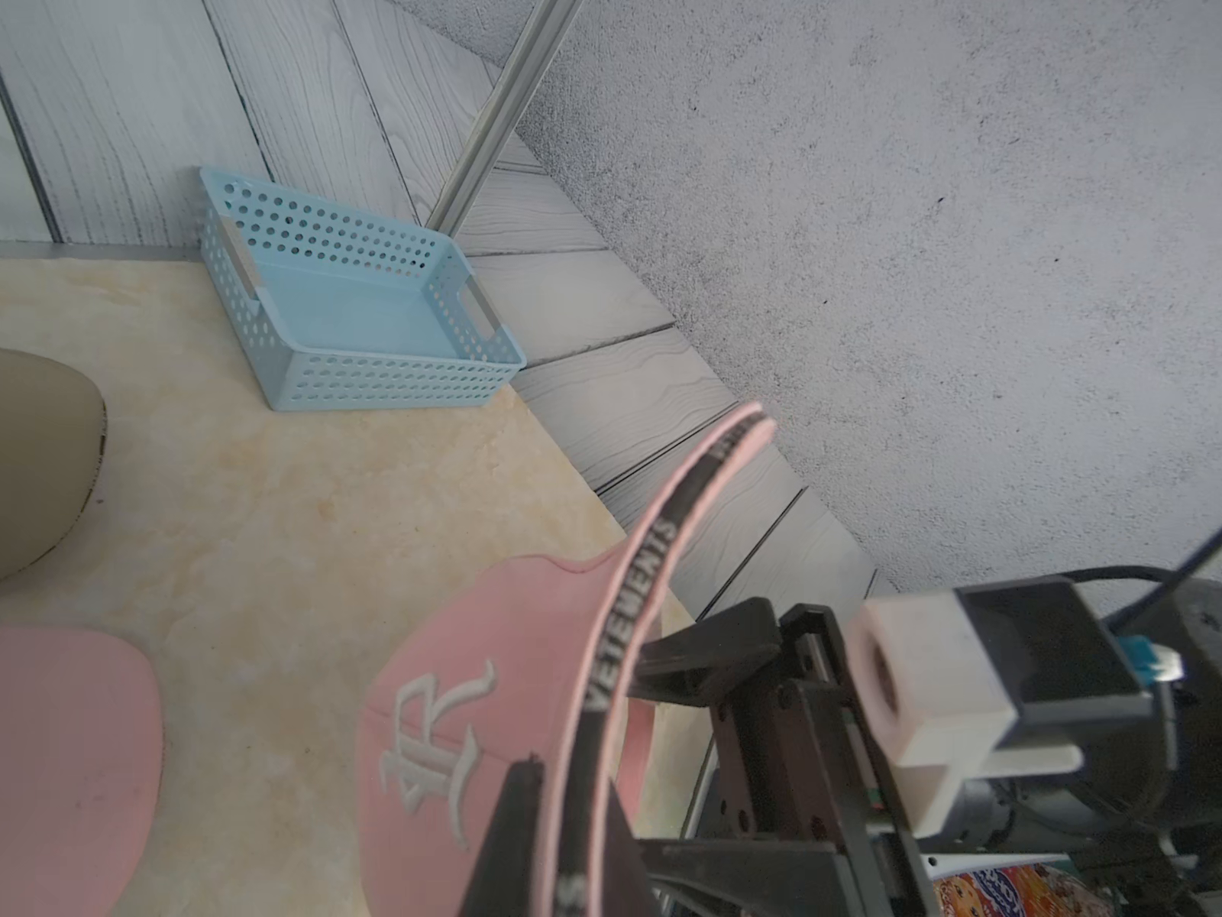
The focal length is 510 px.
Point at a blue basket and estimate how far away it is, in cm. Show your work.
Pixel: (363, 319)
Edges: (217, 290), (476, 283)
Apparent span = √((476 − 217)² + (290 − 283)²) = 259 px
Actual span ≈ 27.9 cm
Distance from the camera = focal length × actual span ÷ apparent span = 510 × 27.9 ÷ 259 = 54.9 cm
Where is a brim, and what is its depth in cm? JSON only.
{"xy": [47, 704], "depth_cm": 26.8}
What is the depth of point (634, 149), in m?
0.610
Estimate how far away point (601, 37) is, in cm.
59.0
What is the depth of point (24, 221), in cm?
38.4
